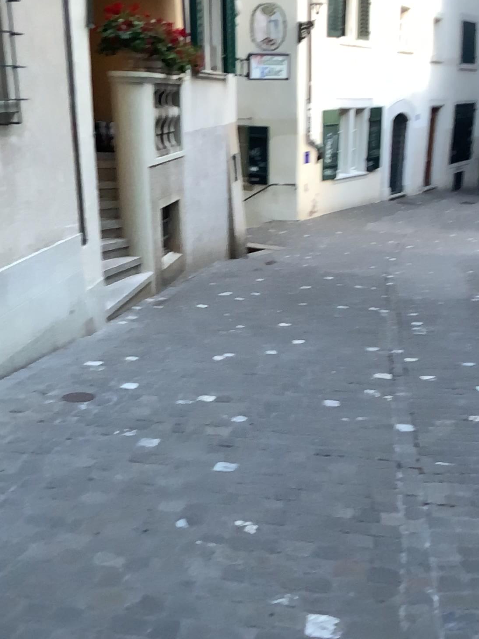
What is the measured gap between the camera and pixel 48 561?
2.34m

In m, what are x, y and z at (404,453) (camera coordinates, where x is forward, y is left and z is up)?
(3.41, -0.81, -0.66)

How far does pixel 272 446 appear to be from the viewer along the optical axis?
3.45 meters

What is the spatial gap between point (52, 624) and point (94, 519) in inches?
24.9

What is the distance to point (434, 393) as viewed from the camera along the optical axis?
14.2 ft

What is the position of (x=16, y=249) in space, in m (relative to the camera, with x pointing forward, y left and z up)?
(4.34, 1.39, 0.44)

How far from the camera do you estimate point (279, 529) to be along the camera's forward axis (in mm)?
2625

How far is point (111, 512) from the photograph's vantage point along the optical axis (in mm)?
2693

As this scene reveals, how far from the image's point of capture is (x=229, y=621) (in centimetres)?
206

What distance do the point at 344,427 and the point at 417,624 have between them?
5.63 ft

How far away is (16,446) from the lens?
3.30 m

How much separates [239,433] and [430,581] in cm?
147

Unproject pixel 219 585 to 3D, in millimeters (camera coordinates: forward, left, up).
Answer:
(2241, 61, -844)

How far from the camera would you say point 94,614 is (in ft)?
6.77

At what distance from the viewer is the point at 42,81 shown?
4752mm
